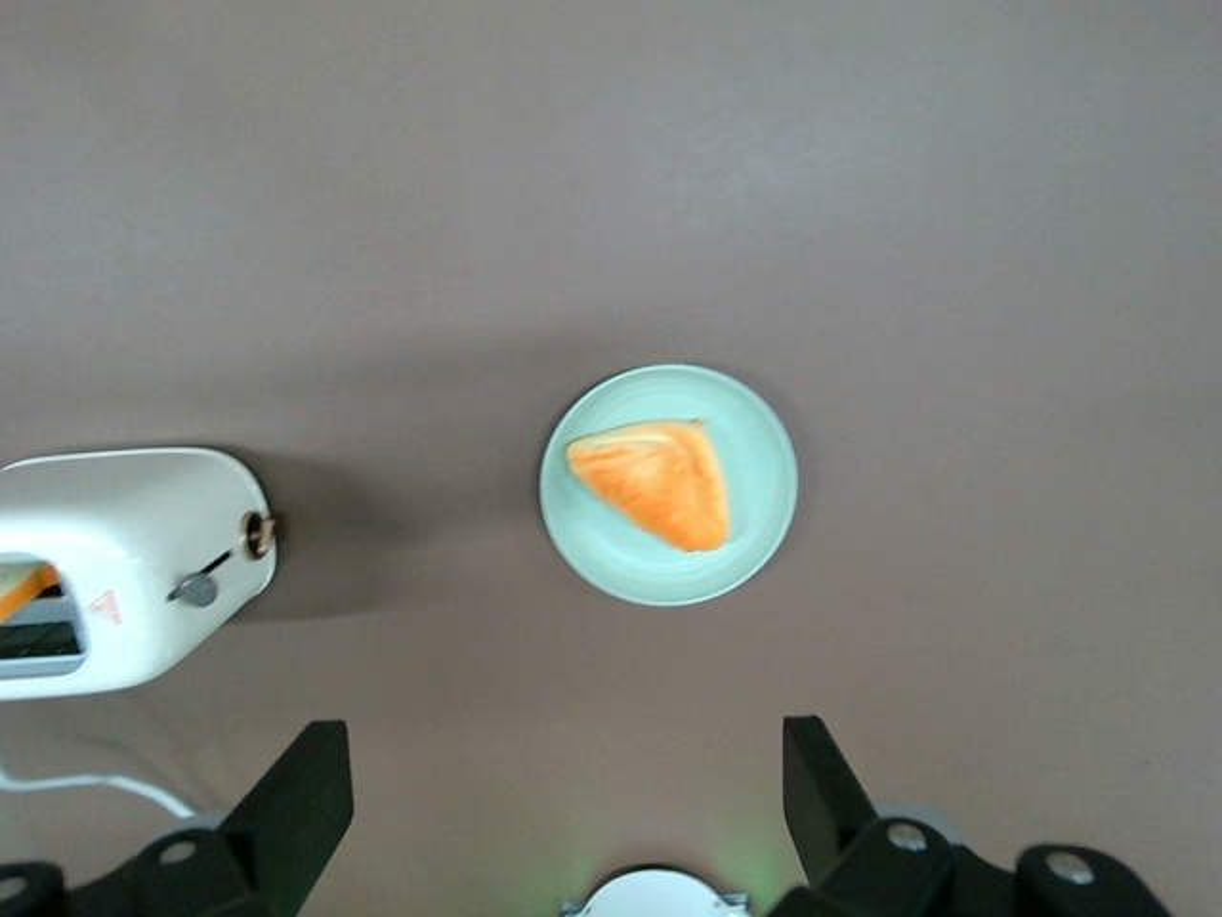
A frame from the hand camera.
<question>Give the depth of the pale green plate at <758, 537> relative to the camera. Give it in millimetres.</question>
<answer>About 598 mm from the camera.</answer>
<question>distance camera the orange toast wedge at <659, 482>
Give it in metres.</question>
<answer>That's 0.556 m.</answer>
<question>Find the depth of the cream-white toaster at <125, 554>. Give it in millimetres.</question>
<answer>The depth is 458 mm.</answer>
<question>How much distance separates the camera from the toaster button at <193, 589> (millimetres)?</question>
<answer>479 mm, roughly.</answer>
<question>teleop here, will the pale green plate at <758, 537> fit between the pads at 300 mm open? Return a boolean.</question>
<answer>True</answer>
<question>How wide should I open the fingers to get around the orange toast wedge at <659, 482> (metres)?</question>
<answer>About 0.089 m.</answer>
